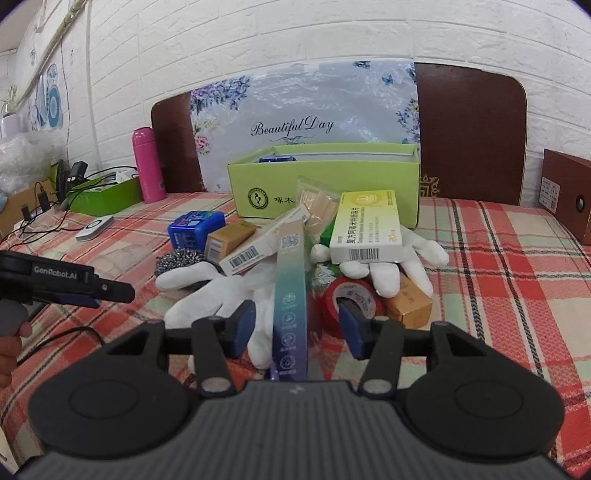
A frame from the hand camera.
The camera is separated from point column 202, row 137 by 57 centimetres.
The depth of the white brick wall located at column 295, row 33 is 43 centimetres.
In camera coordinates, the open lime-green box located at column 360, row 177 has a depth of 33 centimetres.
The depth of point column 450, row 72 is 35 centimetres.
Point column 375, row 415 sits 5 centimetres from the camera.
Depth comparison of point column 203, row 311 and point column 456, row 301: the farther is point column 456, row 301.
The scene depth at point column 451, row 335 is 8 centimetres.
